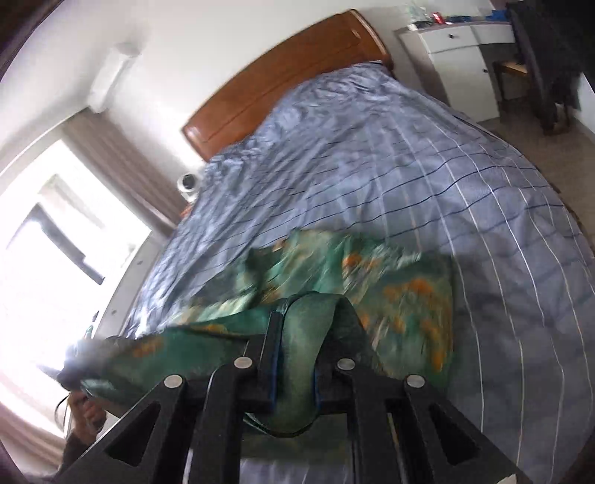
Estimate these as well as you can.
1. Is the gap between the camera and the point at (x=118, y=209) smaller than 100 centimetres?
no
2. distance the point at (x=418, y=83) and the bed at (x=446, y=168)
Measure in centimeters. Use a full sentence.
Measured point to point, the point at (x=418, y=83) and the bed at (x=446, y=168) are 156.9 centimetres apart.
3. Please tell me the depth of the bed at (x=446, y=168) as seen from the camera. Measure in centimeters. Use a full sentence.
In camera coordinates, the bed at (x=446, y=168) has a depth of 30.4 centimetres.
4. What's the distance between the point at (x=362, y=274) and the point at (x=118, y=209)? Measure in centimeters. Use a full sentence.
Measured point to point, the point at (x=362, y=274) and the point at (x=118, y=209) are 267.2 centimetres apart.
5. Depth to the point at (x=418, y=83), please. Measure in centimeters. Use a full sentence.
Judging by eye, the point at (x=418, y=83) is 113.8 centimetres from the camera.
